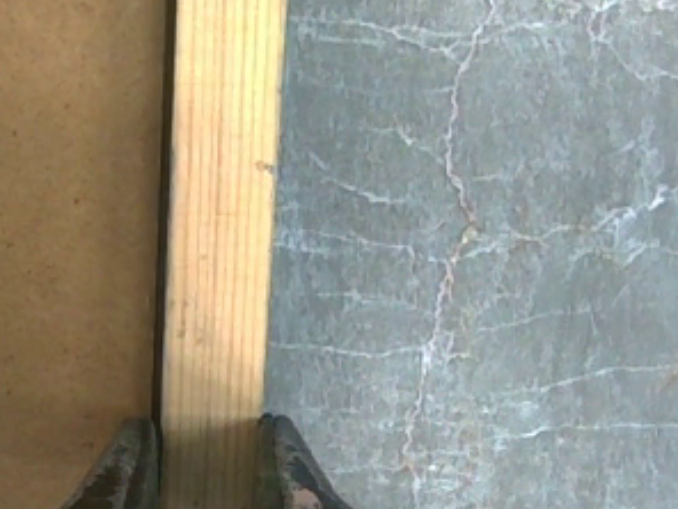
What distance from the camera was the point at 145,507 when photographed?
114 mm

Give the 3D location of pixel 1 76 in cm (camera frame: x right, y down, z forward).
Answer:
(-4.8, -2.5, 13.7)

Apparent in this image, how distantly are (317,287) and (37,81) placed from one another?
0.053 metres

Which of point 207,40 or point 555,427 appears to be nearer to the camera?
point 207,40

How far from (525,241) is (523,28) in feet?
0.107

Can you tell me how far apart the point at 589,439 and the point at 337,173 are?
0.062m

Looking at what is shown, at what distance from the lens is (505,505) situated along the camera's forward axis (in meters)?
0.169

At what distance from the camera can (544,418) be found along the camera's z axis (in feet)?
0.549

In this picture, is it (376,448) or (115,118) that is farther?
(376,448)

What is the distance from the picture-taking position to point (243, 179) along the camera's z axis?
13.6cm

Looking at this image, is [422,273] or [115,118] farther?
[422,273]

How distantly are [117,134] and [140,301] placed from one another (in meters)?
0.025

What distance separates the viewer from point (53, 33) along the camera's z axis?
5.40 inches

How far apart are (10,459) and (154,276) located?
0.036 m

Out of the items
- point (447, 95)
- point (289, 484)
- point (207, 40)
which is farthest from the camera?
point (447, 95)

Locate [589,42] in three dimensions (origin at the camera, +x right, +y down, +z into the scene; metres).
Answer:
(0.038, -0.032, 0.159)

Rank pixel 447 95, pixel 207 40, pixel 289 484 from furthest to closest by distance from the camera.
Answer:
pixel 447 95 > pixel 207 40 > pixel 289 484

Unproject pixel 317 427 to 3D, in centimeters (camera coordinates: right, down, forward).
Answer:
(-0.4, 2.8, 16.2)

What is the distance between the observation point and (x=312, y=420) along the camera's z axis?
0.530 ft

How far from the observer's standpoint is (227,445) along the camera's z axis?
0.141 meters

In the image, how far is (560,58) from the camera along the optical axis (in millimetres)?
159

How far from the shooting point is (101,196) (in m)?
0.141

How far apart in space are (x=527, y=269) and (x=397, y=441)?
0.035m
